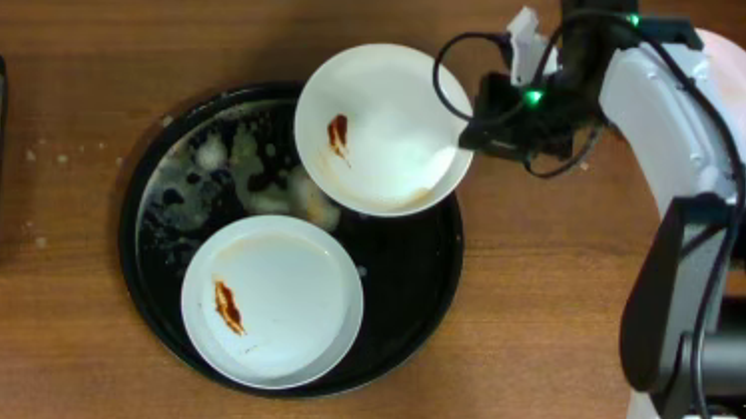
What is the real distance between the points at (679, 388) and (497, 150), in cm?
35.4
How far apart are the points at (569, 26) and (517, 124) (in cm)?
9.7
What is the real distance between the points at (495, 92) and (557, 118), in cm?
6.7
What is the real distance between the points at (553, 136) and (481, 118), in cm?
6.5
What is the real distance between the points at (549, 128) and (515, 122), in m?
0.03
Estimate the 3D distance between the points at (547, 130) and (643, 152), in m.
0.19
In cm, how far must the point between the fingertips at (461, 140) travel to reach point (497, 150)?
8.6
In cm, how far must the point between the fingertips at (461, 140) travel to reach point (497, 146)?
9.5
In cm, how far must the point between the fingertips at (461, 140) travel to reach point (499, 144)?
10.1
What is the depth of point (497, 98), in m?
0.83
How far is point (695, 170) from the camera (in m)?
0.55
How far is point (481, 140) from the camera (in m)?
0.84
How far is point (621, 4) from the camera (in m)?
0.75
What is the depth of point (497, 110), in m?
0.83
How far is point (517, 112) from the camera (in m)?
0.83
